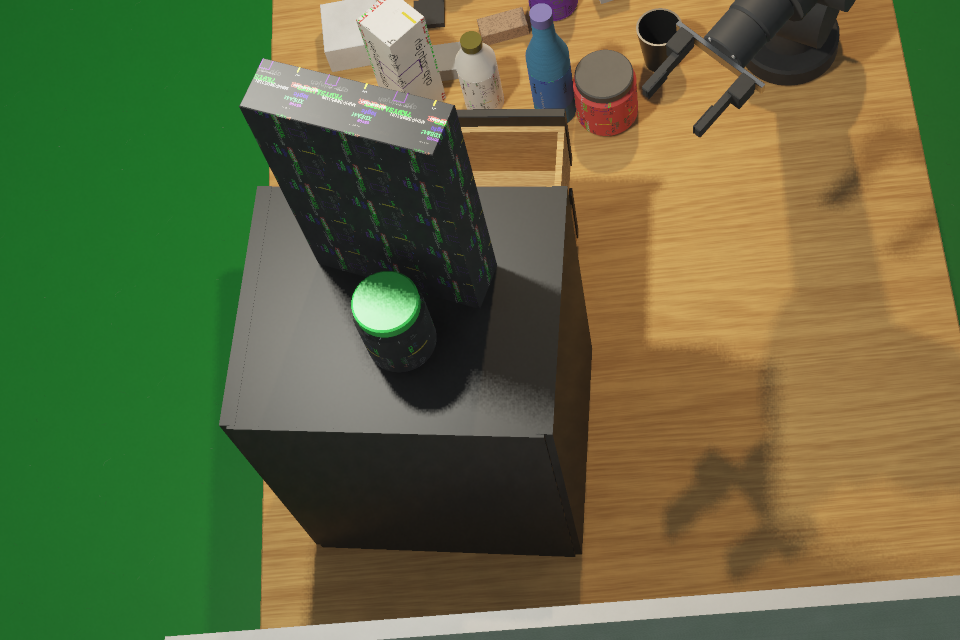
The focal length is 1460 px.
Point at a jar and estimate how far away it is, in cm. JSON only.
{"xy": [605, 92], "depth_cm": 200.7}
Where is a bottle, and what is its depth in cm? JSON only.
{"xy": [478, 73], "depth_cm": 203.3}
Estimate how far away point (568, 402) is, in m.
1.616
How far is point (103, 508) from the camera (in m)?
2.624
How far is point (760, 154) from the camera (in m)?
2.045
